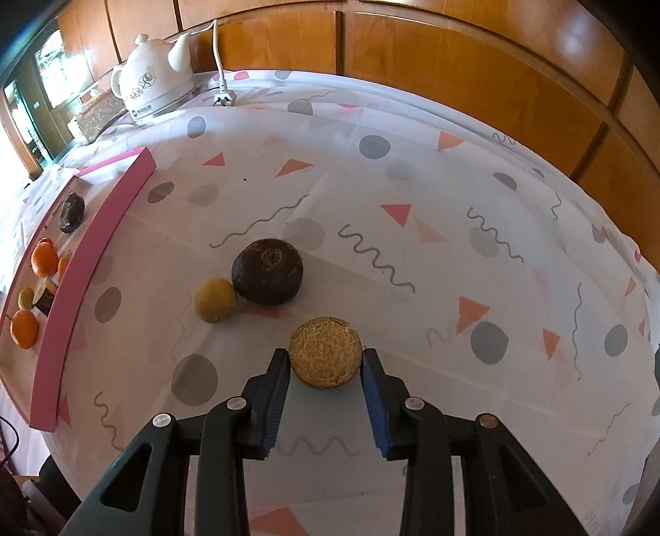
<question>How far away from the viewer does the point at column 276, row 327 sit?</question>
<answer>Depth: 0.146 m.</answer>
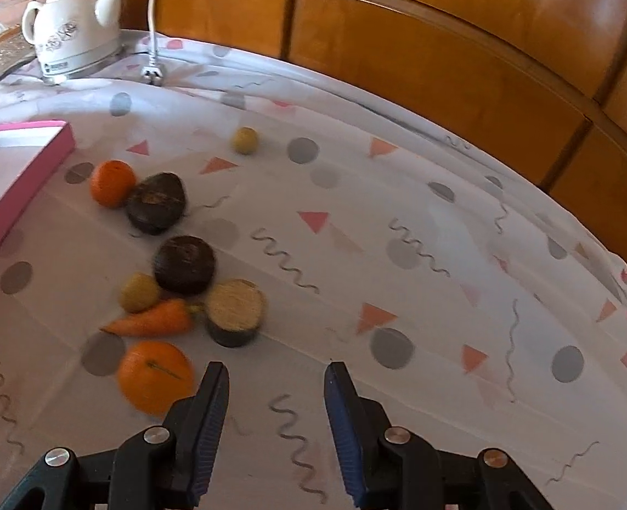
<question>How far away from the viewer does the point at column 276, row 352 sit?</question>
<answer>Depth: 0.202 m.</answer>
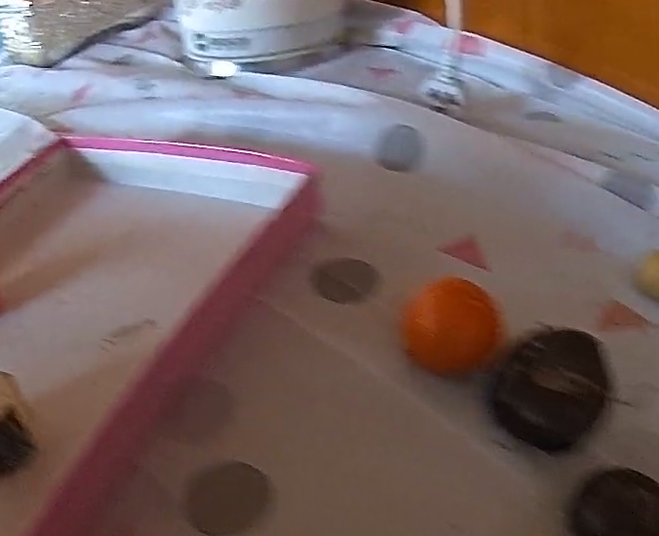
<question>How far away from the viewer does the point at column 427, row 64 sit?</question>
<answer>Depth: 0.505 m.</answer>
